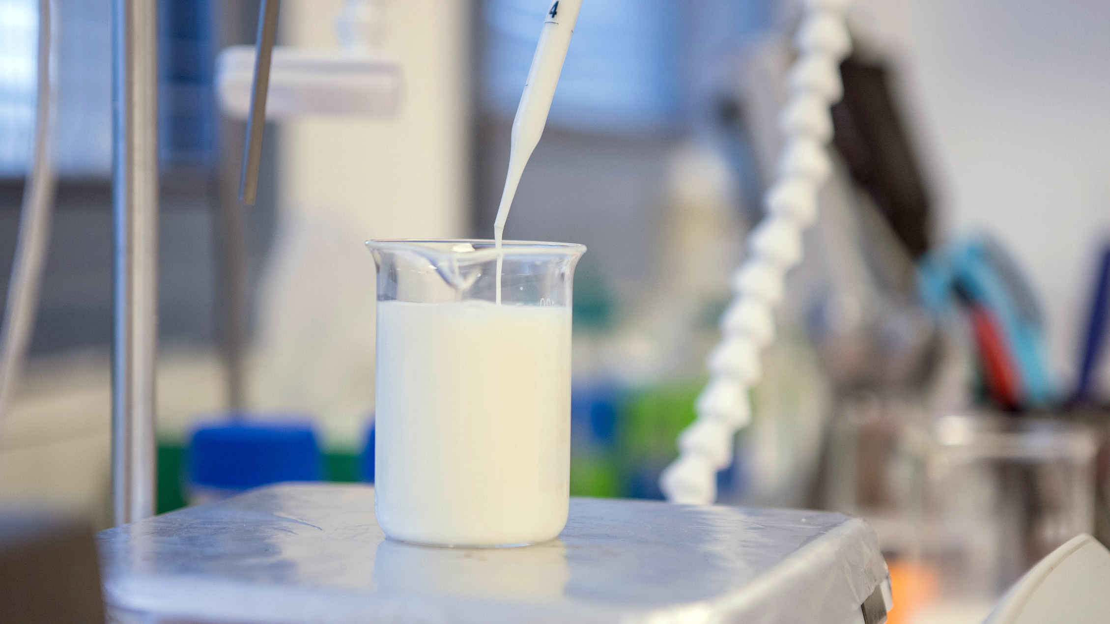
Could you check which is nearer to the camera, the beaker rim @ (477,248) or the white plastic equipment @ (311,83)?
the beaker rim

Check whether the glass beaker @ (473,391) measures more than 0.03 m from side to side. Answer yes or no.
yes

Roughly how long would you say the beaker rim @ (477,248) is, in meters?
0.069 m

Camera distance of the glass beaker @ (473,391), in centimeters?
51.2 cm

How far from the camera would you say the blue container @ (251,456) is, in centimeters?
79.7 cm

